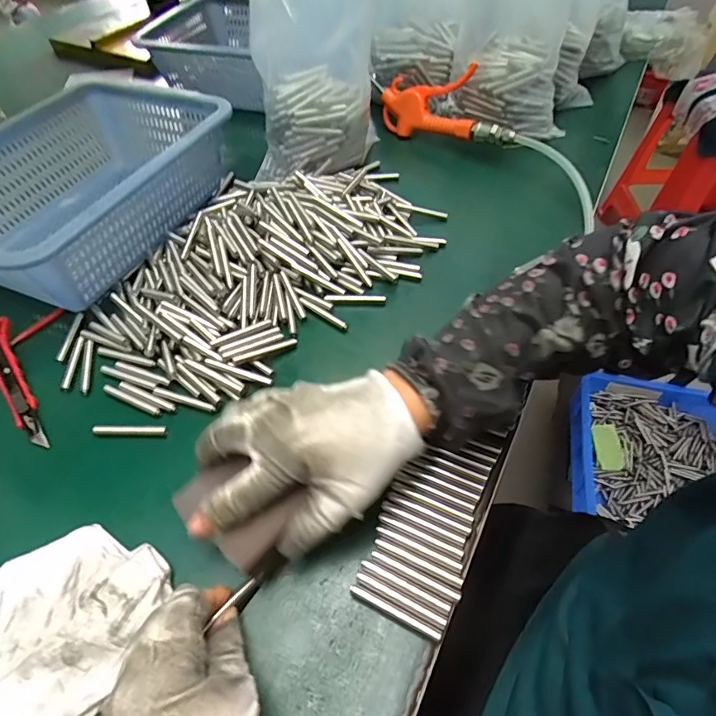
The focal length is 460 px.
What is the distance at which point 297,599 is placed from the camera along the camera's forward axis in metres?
0.29

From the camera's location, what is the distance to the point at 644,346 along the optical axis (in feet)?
0.87

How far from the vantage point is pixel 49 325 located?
456 mm

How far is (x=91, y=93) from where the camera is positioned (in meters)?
0.58

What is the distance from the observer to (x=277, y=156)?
1.897 ft

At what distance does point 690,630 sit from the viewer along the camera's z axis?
0.21 m

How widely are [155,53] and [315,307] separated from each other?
1.802 ft

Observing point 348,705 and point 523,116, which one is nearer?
point 348,705

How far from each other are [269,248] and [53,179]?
0.32 m

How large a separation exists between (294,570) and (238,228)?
0.34 metres

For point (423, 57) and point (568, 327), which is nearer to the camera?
point (568, 327)

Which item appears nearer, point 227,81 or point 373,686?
point 373,686

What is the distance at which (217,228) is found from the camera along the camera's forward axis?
478 mm

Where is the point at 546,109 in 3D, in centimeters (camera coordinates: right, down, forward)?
(25.0, -33.0, 61.8)

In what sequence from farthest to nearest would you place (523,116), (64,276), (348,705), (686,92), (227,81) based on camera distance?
(686,92) → (227,81) → (523,116) → (64,276) → (348,705)

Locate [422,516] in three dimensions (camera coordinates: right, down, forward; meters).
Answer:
(0.043, 0.105, 0.309)

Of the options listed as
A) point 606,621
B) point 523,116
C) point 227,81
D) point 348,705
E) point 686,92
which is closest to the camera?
point 348,705

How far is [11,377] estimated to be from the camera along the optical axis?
401 millimetres

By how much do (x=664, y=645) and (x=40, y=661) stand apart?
0.33 m

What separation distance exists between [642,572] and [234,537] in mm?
241

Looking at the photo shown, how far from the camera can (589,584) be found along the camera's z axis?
13.67 inches

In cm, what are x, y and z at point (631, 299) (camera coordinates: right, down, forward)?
(15.6, -3.3, 26.5)

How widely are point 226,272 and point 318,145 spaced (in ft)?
0.69
